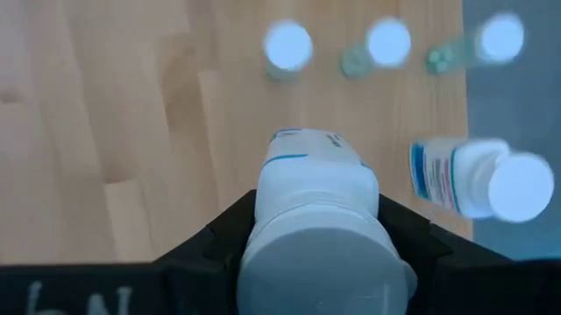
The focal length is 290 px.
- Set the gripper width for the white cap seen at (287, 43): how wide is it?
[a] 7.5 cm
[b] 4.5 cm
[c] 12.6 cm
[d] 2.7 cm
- d
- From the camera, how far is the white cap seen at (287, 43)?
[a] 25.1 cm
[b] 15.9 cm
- b
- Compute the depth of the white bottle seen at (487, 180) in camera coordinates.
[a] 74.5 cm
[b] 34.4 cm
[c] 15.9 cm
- c
